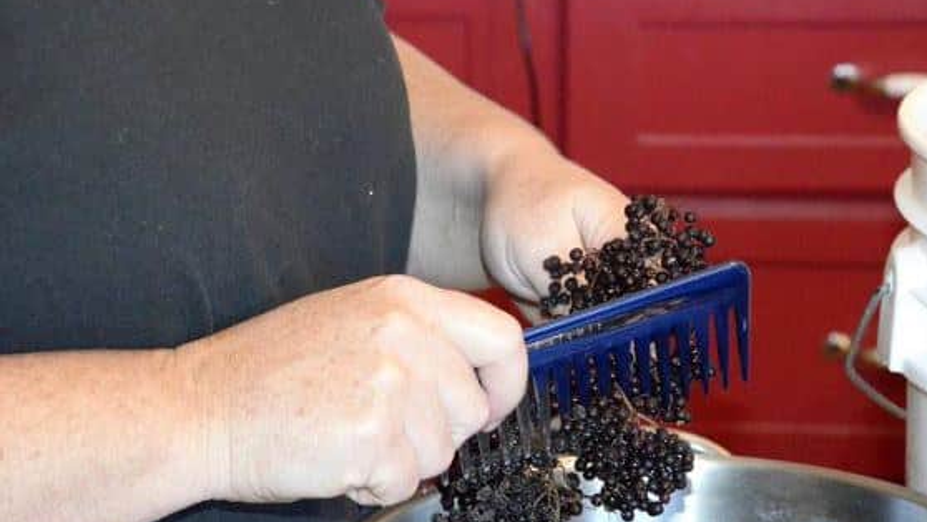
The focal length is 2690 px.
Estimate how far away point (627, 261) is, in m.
1.037
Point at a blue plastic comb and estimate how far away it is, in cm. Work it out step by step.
Location: (628, 351)
Opposite edges: (459, 451), (748, 291)
Span in the image = √((748 − 459)² + (451 − 291)²) = 330 px
Physical span ≈ 12.6 cm
Distance = focal length × physical span / span in the image = 2690 × 12.6 / 330 = 102.7 cm
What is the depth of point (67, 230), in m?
1.028
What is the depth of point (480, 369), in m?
0.996
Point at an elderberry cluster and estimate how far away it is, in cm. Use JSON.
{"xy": [585, 433], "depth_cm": 101.8}
